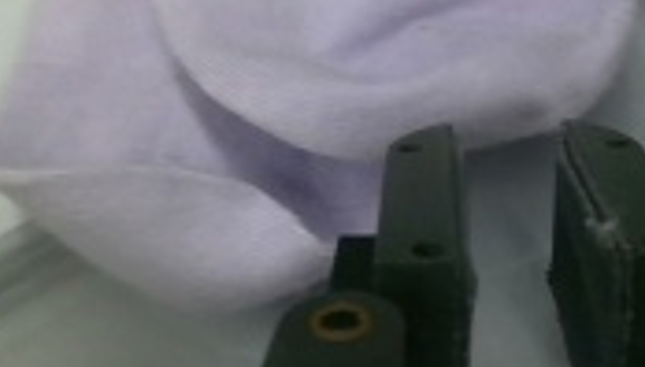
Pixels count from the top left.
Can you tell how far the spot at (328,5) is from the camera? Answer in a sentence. The spot at (328,5) appears at a camera distance of 0.141 metres.
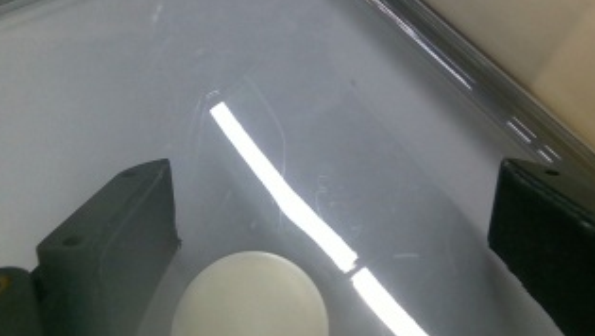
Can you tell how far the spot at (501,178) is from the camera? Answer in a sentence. The spot at (501,178) appears at a camera distance of 0.085 metres.
